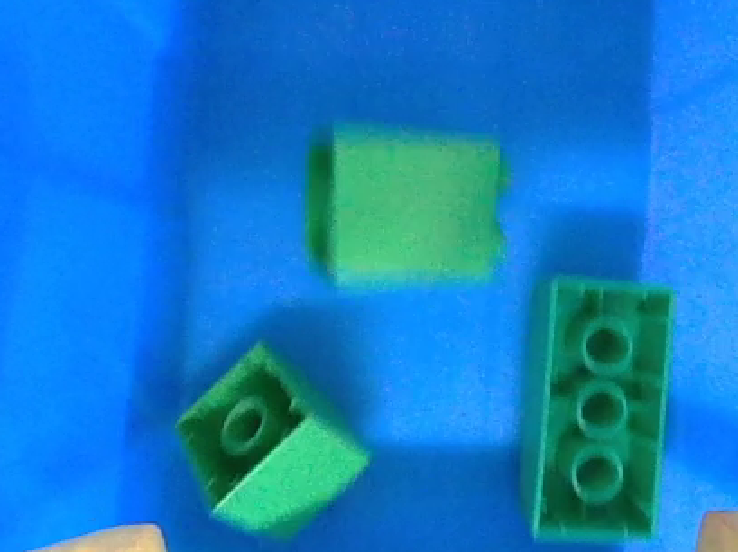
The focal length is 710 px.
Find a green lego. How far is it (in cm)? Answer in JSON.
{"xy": [275, 455], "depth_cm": 15.8}
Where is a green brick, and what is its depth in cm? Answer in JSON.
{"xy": [403, 202], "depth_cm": 16.0}
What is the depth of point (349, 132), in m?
0.19
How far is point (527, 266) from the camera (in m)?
0.20
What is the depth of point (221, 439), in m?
0.17
